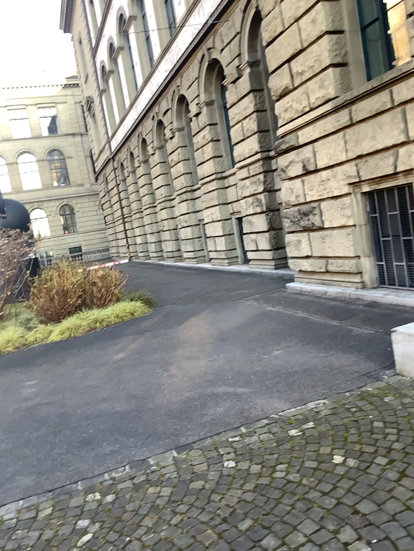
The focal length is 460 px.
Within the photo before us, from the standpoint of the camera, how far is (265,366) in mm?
4945

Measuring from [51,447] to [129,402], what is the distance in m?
0.89

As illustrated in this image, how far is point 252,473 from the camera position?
9.56 ft

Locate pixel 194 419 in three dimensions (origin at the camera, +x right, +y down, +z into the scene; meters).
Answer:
(-0.10, 1.29, 3.92)

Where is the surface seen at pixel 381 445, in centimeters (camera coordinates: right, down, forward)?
(114, 115, 297)

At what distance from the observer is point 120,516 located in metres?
2.73

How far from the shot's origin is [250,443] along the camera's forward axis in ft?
10.9

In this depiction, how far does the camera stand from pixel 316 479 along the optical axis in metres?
2.72

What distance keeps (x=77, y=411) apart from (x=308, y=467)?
2.56 metres

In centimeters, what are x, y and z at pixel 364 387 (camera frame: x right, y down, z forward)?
(135, 101, 388)

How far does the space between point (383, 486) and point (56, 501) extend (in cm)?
207

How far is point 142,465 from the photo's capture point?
330cm

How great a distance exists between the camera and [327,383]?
4172 mm

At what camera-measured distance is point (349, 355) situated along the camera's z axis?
467 centimetres

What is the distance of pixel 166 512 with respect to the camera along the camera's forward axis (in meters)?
2.68
